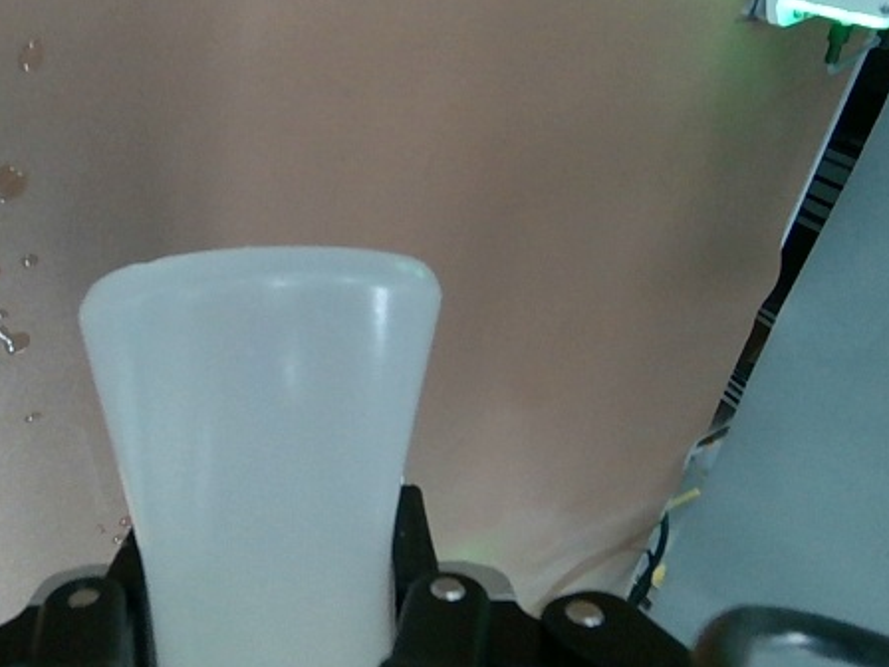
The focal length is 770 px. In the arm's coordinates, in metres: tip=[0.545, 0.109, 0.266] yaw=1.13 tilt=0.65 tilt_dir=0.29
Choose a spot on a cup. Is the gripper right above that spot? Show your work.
Cup: at (258, 372)
Where the gripper would land: (52, 89)
Offset right in the picture ≈ -0.007 m, after correcting for the viewing angle (in raw pixels, the point is right of the landing spot)
Offset up in the picture ≈ 0.053 m, after correcting for the viewing angle (in raw pixels, the point is below the landing spot)
Picture right, in the arm's axes = (cos(yaw), sin(yaw)) = (cos(1.13), sin(1.13)) = (0.427, 0.904)
Picture up, in the arm's axes = (-sin(yaw), cos(yaw)) = (-0.904, 0.427)
Move = offset right × picture right + offset up × picture up = -0.007 × (0.427, 0.904) + 0.053 × (-0.904, 0.427) = (-0.051, 0.016) m
New position = tip + move = (0.545, 0.109) + (-0.051, 0.016) = (0.494, 0.125) m
Length of the move = √((-0.051)² + 0.016²) = 0.053 m
Lined up (within 0.02 m)? 0.053 ≥ 0.02, so no
